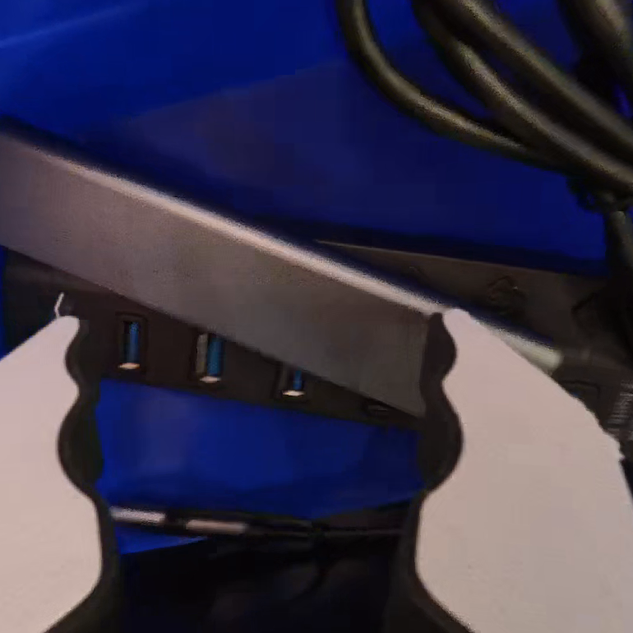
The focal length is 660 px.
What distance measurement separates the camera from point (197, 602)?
0.173 meters

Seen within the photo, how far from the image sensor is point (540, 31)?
0.578 ft

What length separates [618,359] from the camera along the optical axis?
15.9 centimetres

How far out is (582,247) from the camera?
19.5cm

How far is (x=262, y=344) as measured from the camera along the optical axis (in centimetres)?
15.2

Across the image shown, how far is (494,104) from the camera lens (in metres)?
0.100

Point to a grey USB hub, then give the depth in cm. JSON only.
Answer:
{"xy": [206, 263], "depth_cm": 14.5}

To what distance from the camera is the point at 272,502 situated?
210mm
